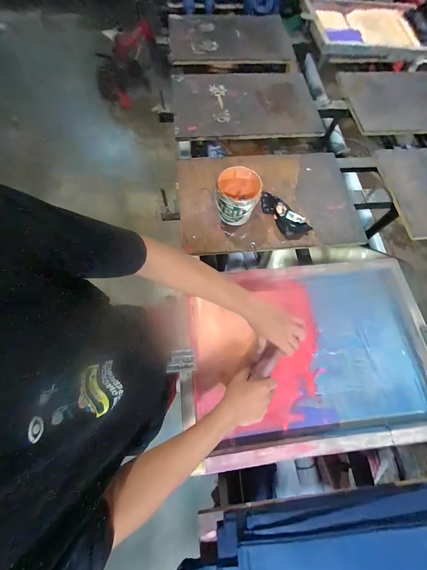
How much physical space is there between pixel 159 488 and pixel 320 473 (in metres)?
1.067

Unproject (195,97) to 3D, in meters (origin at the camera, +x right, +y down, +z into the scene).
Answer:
(-0.078, -0.823, 0.986)

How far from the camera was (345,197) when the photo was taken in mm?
833

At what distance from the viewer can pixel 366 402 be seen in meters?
0.560

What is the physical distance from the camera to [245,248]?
706 millimetres

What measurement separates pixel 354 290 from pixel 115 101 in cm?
260.7

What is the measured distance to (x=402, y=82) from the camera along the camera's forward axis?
1.142 m

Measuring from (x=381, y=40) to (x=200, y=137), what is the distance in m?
1.262

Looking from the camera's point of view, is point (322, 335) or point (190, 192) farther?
point (190, 192)

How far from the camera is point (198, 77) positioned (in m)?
1.096

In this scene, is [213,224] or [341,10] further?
[341,10]

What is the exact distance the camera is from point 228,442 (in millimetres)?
509

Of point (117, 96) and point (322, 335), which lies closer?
point (322, 335)

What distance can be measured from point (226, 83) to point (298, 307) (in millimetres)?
1095

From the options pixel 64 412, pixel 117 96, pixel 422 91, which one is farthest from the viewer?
pixel 117 96

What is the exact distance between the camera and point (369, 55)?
3.900 feet

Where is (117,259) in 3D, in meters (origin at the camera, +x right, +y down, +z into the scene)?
(-0.148, -0.039, 0.346)

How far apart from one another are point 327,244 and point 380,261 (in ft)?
0.513

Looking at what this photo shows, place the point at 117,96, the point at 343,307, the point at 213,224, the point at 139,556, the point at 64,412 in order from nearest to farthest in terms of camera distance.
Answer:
the point at 64,412 → the point at 343,307 → the point at 213,224 → the point at 139,556 → the point at 117,96

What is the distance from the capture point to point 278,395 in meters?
0.568

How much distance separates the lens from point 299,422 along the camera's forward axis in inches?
21.31

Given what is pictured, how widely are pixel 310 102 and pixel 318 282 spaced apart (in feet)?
2.759

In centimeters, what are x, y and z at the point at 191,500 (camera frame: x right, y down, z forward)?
(-13.6, 132.8, 138.7)
